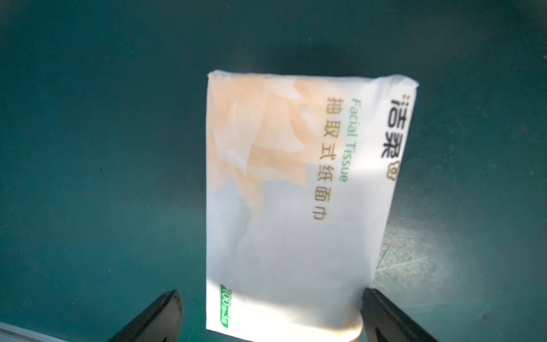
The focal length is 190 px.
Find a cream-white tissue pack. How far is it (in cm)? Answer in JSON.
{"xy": [306, 138], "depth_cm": 7.6}
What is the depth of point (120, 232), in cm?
17.6
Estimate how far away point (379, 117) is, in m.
0.070
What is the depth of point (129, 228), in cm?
17.3
